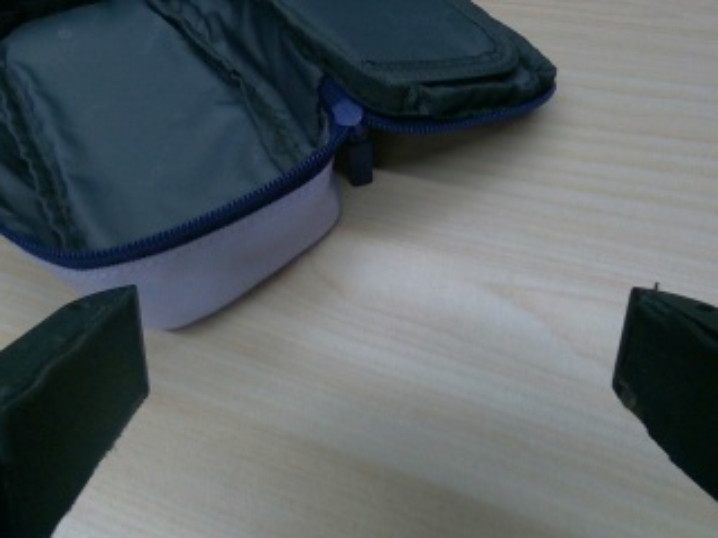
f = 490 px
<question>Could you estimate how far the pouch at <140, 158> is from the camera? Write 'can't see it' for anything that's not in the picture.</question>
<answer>The pouch at <140, 158> sits about 20.4 centimetres away.</answer>
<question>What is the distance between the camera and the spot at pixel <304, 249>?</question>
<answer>Its depth is about 18.7 centimetres.</answer>
